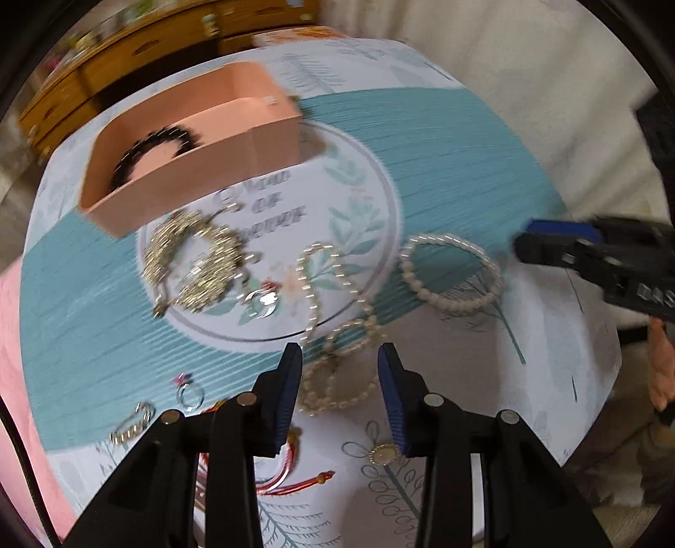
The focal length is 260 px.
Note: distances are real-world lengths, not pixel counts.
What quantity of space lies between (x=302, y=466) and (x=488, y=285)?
182 mm

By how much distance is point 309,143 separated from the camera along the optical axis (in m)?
0.198

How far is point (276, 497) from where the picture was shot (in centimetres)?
12.0

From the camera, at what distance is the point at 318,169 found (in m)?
0.190

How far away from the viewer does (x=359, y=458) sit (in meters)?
0.134

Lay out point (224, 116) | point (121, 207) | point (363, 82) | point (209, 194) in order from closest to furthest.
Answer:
point (121, 207), point (209, 194), point (224, 116), point (363, 82)

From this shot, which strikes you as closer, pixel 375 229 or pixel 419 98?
pixel 375 229

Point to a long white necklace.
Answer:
(333,337)

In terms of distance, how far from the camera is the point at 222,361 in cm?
14.2

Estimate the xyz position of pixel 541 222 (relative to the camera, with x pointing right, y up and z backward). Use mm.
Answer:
(139, 43, -131)

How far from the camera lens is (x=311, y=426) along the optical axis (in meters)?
0.137

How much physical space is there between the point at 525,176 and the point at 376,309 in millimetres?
253

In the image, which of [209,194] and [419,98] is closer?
[209,194]

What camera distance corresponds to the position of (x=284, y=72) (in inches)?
9.27

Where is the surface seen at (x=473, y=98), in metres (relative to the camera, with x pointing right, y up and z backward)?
(0.203, 0.276, -0.266)

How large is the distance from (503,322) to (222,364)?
201 millimetres

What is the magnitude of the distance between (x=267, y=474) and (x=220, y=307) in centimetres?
10.9

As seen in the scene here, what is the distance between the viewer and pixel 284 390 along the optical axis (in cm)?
8.3
